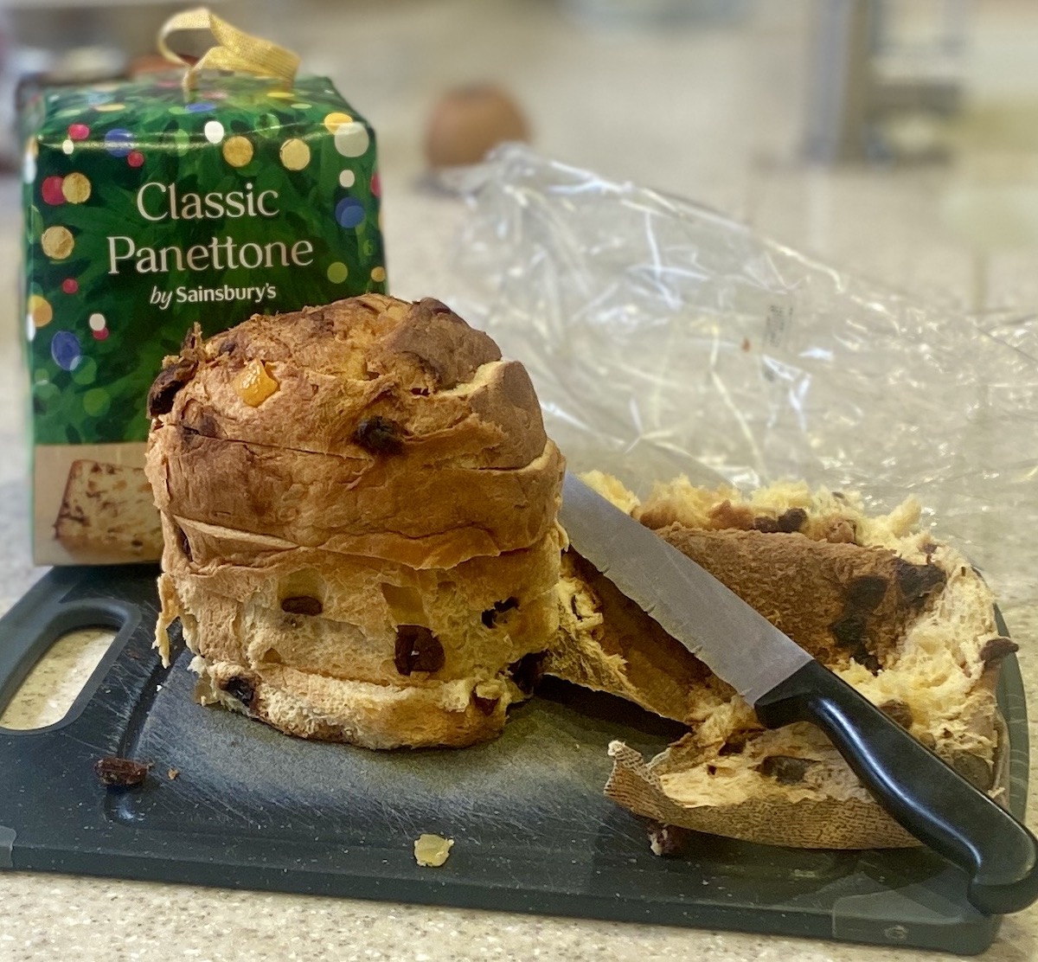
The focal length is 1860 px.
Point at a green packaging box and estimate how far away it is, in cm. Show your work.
Pixel: (168, 265)
Edge pixels: (35, 560), (272, 82)
Span in the image = √((272 − 35)² + (560 − 82)²) = 534 px
True span ≈ 17.6 cm
Distance = focal length × true span ÷ span in the image = 1860 × 17.6 ÷ 534 = 61.3 cm
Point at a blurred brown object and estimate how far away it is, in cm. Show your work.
Pixel: (471, 125)
Edge pixels: (426, 146), (515, 104)
Span in the image = √((515 − 426)² + (146 − 104)²) = 98 px
True span ≈ 6.0 cm
Distance = focal length × true span ÷ span in the image = 1860 × 6.0 ÷ 98 = 113.9 cm
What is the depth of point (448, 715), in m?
0.552
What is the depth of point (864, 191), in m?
1.128
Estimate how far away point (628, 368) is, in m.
0.770
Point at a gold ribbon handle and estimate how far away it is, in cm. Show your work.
Pixel: (227, 50)
Edge pixels: (159, 32), (297, 68)
Span in the image = √((297 − 159)² + (68 − 32)²) = 143 px
True span ≈ 5.0 cm
Distance = focal length × true span ÷ span in the image = 1860 × 5.0 ÷ 143 = 65.0 cm
